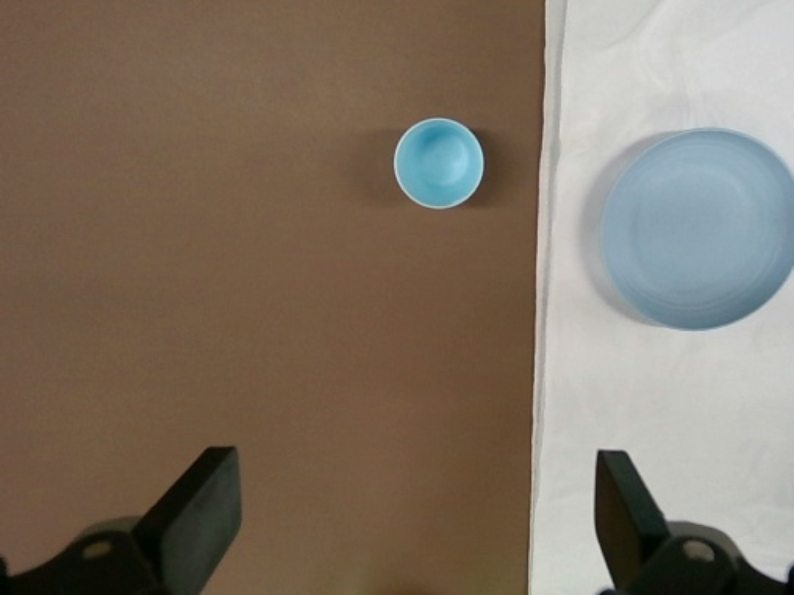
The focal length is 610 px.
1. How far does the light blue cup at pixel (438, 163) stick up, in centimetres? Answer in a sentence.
Its top is 2.0 cm up.
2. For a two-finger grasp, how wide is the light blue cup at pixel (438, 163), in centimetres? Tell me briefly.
The light blue cup at pixel (438, 163): about 8.4 cm.
